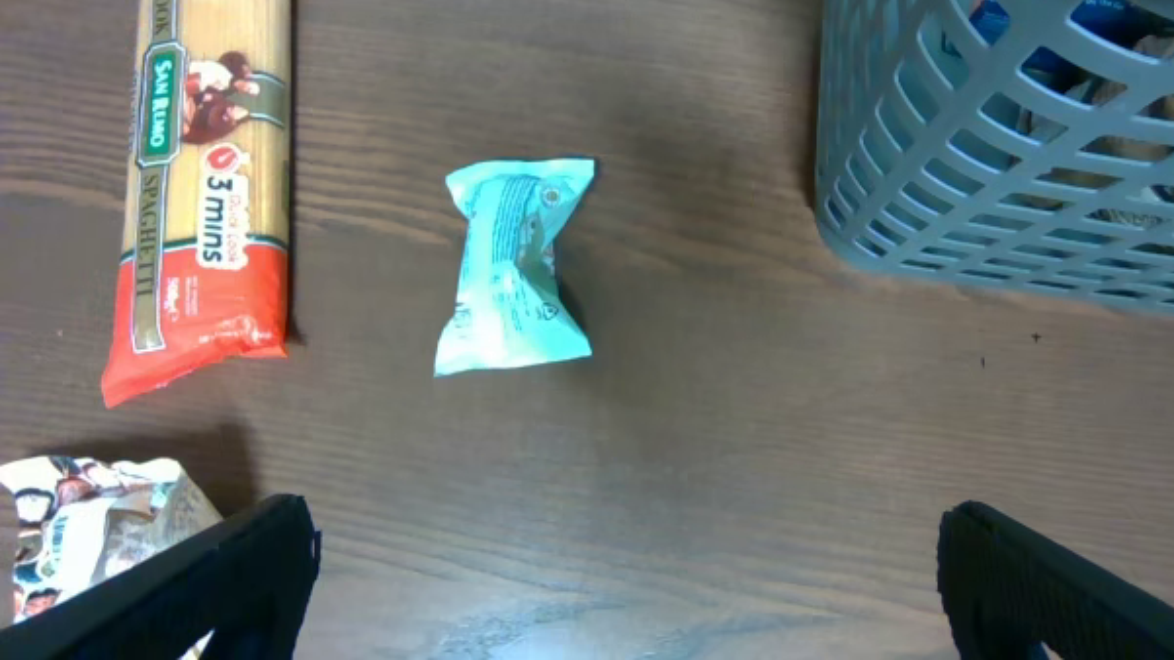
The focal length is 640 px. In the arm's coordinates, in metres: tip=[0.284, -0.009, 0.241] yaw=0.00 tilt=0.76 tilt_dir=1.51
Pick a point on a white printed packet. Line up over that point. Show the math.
White printed packet: at (79, 524)
Going straight down, the gripper lands at: (596, 513)
Error right in the image ≈ -0.244 m
Error up in the image ≈ -0.008 m
Image right, in the arm's axes = (cos(yaw), sin(yaw)) = (cos(0.00), sin(0.00)) = (1.000, 0.000)
Image up, in the arm's axes = (-sin(yaw), cos(yaw)) = (0.000, 1.000)
Move = error right * image right + error up * image up = -0.244 * (1.000, 0.000) + (-0.008) * (0.000, 1.000) = (-0.244, -0.008) m
Target = tip + move = (0.284, -0.009) + (-0.244, -0.008) = (0.040, -0.017) m
Distance to move = sqrt((-0.244)^2 + (-0.008)^2) = 0.244 m
Lined up before moving (within 0.02 m)? 0.244 >= 0.02, so no
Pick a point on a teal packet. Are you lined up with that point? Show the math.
Teal packet: at (512, 268)
Going straight down, the gripper lands at: (596, 513)
Error right in the image ≈ -0.045 m
Error up in the image ≈ 0.116 m
Image right, in the arm's axes = (cos(yaw), sin(yaw)) = (cos(0.00), sin(0.00)) = (1.000, 0.000)
Image up, in the arm's axes = (-sin(yaw), cos(yaw)) = (0.000, 1.000)
Move = error right * image right + error up * image up = -0.045 * (1.000, 0.000) + 0.116 * (0.000, 1.000) = (-0.045, 0.116) m
Target = tip + move = (0.284, -0.009) + (-0.045, 0.116) = (0.239, 0.107) m
Distance to move = sqrt((-0.045)^2 + 0.116^2) = 0.124 m
Lined up (within 0.02 m)? 0.124 >= 0.02, so no
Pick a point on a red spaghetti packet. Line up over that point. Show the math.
Red spaghetti packet: at (211, 153)
Going straight down, the gripper lands at: (596, 513)
Error right in the image ≈ -0.218 m
Error up in the image ≈ 0.186 m
Image right, in the arm's axes = (cos(yaw), sin(yaw)) = (cos(0.00), sin(0.00)) = (1.000, 0.000)
Image up, in the arm's axes = (-sin(yaw), cos(yaw)) = (0.000, 1.000)
Move = error right * image right + error up * image up = -0.218 * (1.000, 0.000) + 0.186 * (0.000, 1.000) = (-0.218, 0.186) m
Target = tip + move = (0.284, -0.009) + (-0.218, 0.186) = (0.066, 0.177) m
Distance to move = sqrt((-0.218)^2 + 0.186^2) = 0.287 m
Lined up before moving (within 0.02 m)? 0.287 >= 0.02, so no
